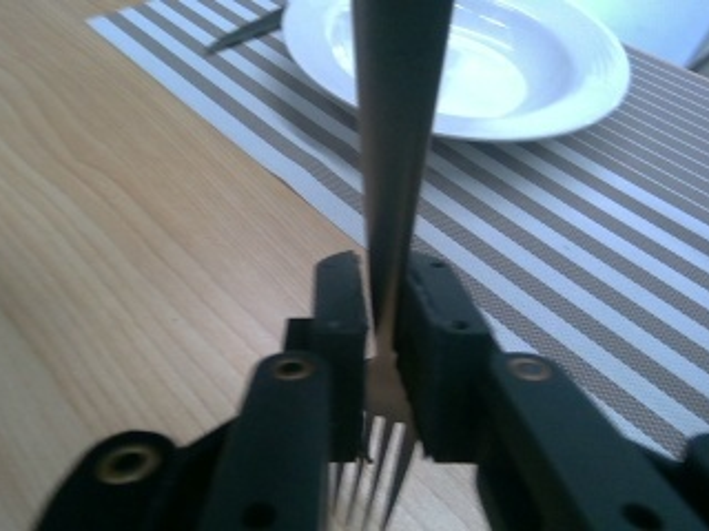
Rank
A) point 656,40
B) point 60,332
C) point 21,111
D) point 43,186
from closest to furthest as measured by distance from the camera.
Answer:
point 60,332 → point 43,186 → point 21,111 → point 656,40

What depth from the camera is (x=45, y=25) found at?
0.336 m

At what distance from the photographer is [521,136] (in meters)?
0.238

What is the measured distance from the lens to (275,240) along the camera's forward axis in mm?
232

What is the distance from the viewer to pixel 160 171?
255 mm

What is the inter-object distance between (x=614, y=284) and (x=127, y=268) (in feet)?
0.748

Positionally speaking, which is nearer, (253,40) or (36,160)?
(36,160)

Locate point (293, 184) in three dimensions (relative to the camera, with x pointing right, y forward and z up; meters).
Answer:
(-0.033, 0.256, 0.043)

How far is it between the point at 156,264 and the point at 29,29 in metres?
0.245

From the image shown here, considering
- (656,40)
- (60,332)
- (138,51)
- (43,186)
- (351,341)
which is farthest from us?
(656,40)

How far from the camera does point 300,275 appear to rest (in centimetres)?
22.1

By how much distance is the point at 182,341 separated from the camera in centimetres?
19.6

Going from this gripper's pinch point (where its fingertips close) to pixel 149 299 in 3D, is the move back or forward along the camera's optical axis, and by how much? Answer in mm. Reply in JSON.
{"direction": "forward", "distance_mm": 94}

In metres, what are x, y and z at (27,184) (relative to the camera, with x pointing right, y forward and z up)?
(-0.169, 0.242, 0.042)

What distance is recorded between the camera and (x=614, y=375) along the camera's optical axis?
0.204 m

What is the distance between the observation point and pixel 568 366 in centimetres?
20.4

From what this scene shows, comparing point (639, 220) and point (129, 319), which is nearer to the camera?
point (129, 319)

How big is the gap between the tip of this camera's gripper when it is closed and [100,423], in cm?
12.6

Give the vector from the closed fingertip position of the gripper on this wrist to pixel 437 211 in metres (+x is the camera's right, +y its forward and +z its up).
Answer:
(0.039, 0.140, 0.035)

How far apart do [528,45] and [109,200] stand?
0.939ft

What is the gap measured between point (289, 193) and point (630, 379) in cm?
17.8

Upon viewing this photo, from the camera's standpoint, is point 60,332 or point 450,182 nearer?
point 60,332

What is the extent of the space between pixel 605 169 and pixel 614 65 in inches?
2.55

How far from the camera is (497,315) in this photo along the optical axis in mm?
217

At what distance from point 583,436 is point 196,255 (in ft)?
0.644

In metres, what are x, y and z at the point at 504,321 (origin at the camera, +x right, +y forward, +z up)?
(0.066, 0.215, -0.025)

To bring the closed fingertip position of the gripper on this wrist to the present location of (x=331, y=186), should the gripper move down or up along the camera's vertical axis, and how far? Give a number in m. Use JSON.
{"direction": "up", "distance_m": 0.048}
